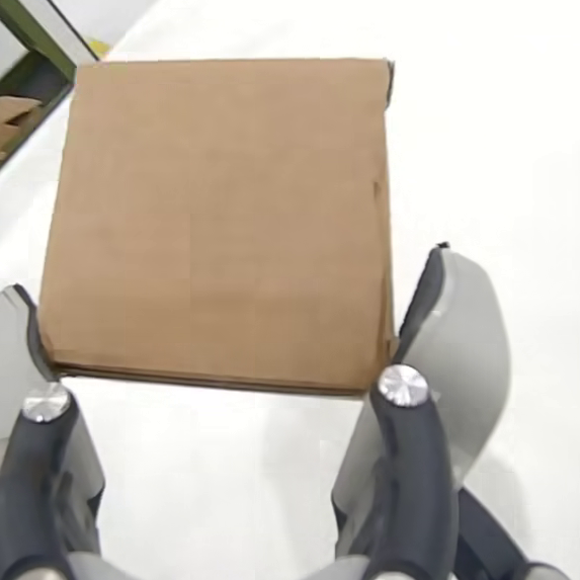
Input: Ignore everything else; how wide is the brown cardboard carton? No need to be exact. Reply in plain English.
Output: Roughly 8 cm.
Input: Say the depth of the brown cardboard carton. No need to be exact. Reply in plain English.
Output: 11 cm from the camera.
